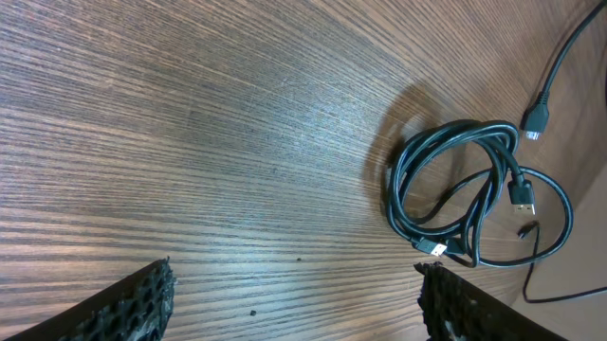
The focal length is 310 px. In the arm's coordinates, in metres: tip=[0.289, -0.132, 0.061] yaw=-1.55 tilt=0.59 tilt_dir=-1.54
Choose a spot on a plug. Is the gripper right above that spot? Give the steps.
Plug: pixel (534, 122)
Where the gripper would land: (216, 181)
Gap right in the picture ≈ 0.355 m
Gap up in the picture ≈ -0.023 m (measured parallel to the ground, though from here the point appears above the landing spot)
Picture right, in the arm's axes = (cos(yaw), sin(yaw)) = (cos(-1.55), sin(-1.55)) = (0.021, -1.000)
Picture up, in the arm's axes = (-sin(yaw), cos(yaw)) = (1.000, 0.021)
Move = gap right * picture right + gap up * picture up = 0.355 * (0.021, -1.000) + (-0.023) * (1.000, 0.021) = (-0.016, -0.355) m
Goal = tip + move = (0.289, -0.132) + (-0.016, -0.355) = (0.273, -0.487) m
Distance to move = sqrt((-0.016)^2 + (-0.355)^2) = 0.355 m
Lined up (within 0.02 m)? 0.355 >= 0.02, so no
